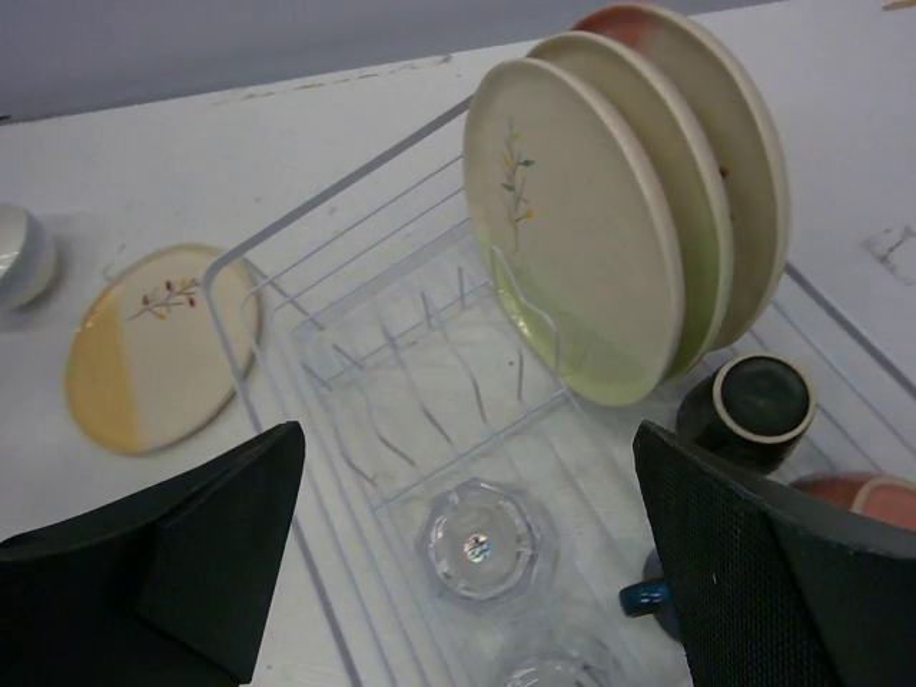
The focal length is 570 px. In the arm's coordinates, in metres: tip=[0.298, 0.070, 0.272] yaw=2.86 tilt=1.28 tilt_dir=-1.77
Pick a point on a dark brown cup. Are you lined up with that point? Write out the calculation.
Dark brown cup: at (759, 401)
Spot straight below the gripper: (570, 521)
Error right in the picture ~ 0.110 m
Error up in the picture ~ 0.047 m
Picture right, in the arm's axes = (cos(yaw), sin(yaw)) = (cos(2.86), sin(2.86)) = (-0.961, 0.278)
Picture up, in the arm's axes = (-sin(yaw), cos(yaw)) = (-0.278, -0.961)
Move = error right * picture right + error up * picture up = 0.110 * (-0.961, 0.278) + 0.047 * (-0.278, -0.961) = (-0.119, -0.015) m
Goal = tip + move = (0.298, 0.070) + (-0.119, -0.015) = (0.179, 0.055) m
Distance to move = sqrt((-0.119)**2 + (-0.015)**2) = 0.120 m
Lined up (within 0.02 m)? 0.120 >= 0.02, so no
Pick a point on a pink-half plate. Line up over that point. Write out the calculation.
Pink-half plate: at (723, 100)
Spot straight below the gripper: (570, 521)
Error right in the picture ~ 0.101 m
Error up in the picture ~ 0.159 m
Picture right, in the arm's axes = (cos(yaw), sin(yaw)) = (cos(2.86), sin(2.86)) = (-0.961, 0.278)
Picture up, in the arm's axes = (-sin(yaw), cos(yaw)) = (-0.278, -0.961)
Move = error right * picture right + error up * picture up = 0.101 * (-0.961, 0.278) + 0.159 * (-0.278, -0.961) = (-0.141, -0.125) m
Goal = tip + move = (0.298, 0.070) + (-0.141, -0.125) = (0.157, -0.055) m
Distance to move = sqrt((-0.141)**2 + (-0.125)**2) = 0.188 m
Already lined up (within 0.02 m)? 0.188 >= 0.02, so no
